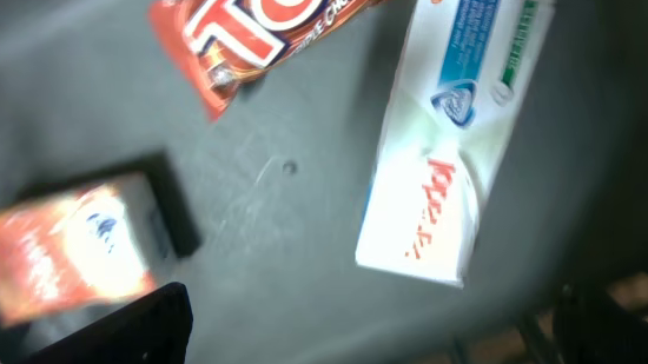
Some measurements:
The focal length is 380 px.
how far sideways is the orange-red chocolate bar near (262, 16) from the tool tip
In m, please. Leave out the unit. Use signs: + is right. -0.038
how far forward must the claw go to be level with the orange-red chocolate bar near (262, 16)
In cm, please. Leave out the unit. 7.6
